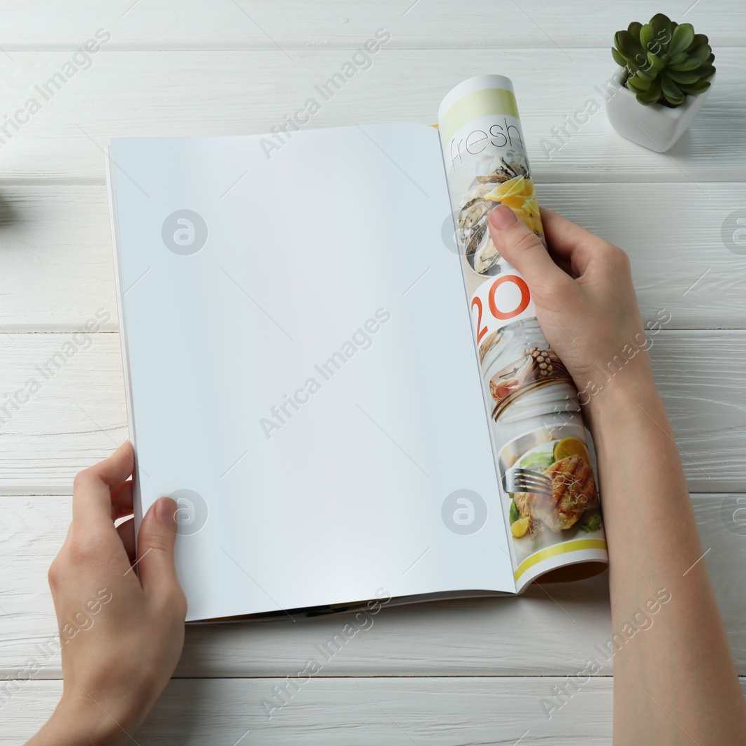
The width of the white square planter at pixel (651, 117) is 6.1 centimeters.
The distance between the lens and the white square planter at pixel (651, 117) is 69.6 centimeters.
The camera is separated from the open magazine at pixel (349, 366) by 62.3 centimeters.
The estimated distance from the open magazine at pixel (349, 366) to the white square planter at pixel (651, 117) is 27.7 centimeters.
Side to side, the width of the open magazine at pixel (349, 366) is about 25.6 centimeters.
